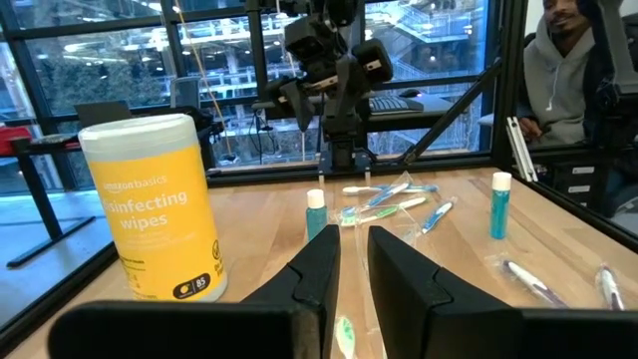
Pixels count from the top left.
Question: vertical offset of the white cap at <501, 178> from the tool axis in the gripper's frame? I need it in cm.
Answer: 8.7 down

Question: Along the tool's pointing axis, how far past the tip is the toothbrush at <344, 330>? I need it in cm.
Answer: 15.4

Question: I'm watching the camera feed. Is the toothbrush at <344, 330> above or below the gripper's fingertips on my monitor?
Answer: below

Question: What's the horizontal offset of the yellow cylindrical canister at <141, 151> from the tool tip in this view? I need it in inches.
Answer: 7.0 left

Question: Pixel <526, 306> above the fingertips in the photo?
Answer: no

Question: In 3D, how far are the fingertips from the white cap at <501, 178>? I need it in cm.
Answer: 40.1

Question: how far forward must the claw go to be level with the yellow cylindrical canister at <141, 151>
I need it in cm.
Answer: 18.9

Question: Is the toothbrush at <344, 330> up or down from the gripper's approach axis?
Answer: down

